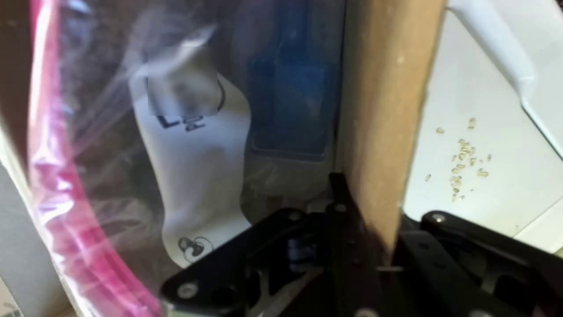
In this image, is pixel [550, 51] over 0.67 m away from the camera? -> No.
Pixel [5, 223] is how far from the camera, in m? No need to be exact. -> Around 0.35 m.
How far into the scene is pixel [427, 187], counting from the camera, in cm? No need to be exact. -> Around 40 cm.
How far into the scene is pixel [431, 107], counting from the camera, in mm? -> Around 354 mm.
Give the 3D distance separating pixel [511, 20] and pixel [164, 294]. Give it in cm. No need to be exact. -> Around 40 cm.
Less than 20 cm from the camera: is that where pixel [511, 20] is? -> No.
